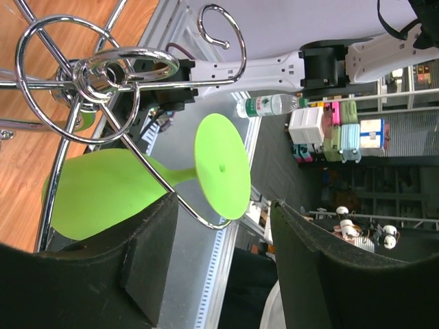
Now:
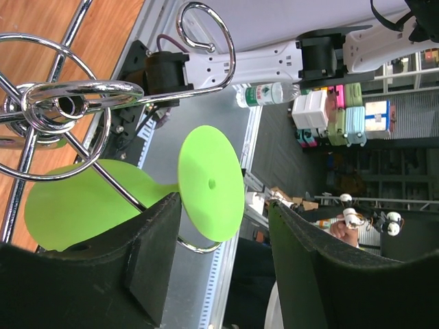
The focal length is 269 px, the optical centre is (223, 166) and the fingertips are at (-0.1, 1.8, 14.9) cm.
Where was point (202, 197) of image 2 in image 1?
[214, 178]
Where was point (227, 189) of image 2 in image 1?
[236, 174]
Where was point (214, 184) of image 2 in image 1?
[224, 168]
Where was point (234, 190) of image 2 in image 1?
[242, 177]
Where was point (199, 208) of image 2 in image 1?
[212, 185]
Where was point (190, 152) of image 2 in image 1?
[204, 136]
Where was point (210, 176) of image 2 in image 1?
[221, 161]
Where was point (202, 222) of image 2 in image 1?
[214, 198]
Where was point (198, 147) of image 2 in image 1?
[211, 133]
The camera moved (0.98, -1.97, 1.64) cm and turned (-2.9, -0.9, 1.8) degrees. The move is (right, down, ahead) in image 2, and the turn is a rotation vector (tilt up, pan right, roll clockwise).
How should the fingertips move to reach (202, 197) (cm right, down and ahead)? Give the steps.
In image 1: (214, 178)
Lens distortion: small
Corrected for the turn = (214, 178) rotated by (2.9, 0.9, -1.8) degrees = (218, 165)
Parallax in y = 165 - 197 = -32 px
Pixels from centre = 165 - 166 = -1 px
Depth = (focal length * move down - pixels from centre * move ahead) / parallax = (269 * (-1.97) - (-1) * 1.64) / (-32) = (-529.93 - (-1.64)) / (-32) = -528.29 / (-32) = 16.5 cm
Right of the camera = (x - centre x) * depth / focal length = (202 - 223) * 16.5 / 269 = -1.3 cm
Down from the camera = (y - centre y) * depth / focal length = (197 - 166) * 16.5 / 269 = 1.9 cm
Offset = (right, down, depth) - fingertips = (-1.3, 1.9, 16.5) - (-0.1, 1.8, 14.9) = (-1.2, 0.1, 1.6) cm
Between the fingers? maybe
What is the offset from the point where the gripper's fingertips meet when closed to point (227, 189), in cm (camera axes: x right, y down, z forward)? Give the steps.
In image 1: (236, 174)
Lens distortion: small
Corrected for the turn = (236, 174) rotated by (2.9, 0.9, -1.8) degrees = (240, 160)
Parallax in y = 160 - 189 = -29 px
Pixels from centre = 160 - 166 = -6 px
Depth = (focal length * move down - pixels from centre * move ahead) / parallax = (269 * (-1.97) - (-6) * 1.64) / (-29) = (-529.93 - (-9.84)) / (-29) = -520.09 / (-29) = 17.9 cm
Right of the camera = (x - centre x) * depth / focal length = (227 - 223) * 17.9 / 269 = 0.3 cm
Down from the camera = (y - centre y) * depth / focal length = (189 - 166) * 17.9 / 269 = 1.5 cm
Offset = (right, down, depth) - fingertips = (0.3, 1.5, 17.9) - (-0.1, 1.8, 14.9) = (0.4, -0.3, 3.0) cm
Between the fingers? no
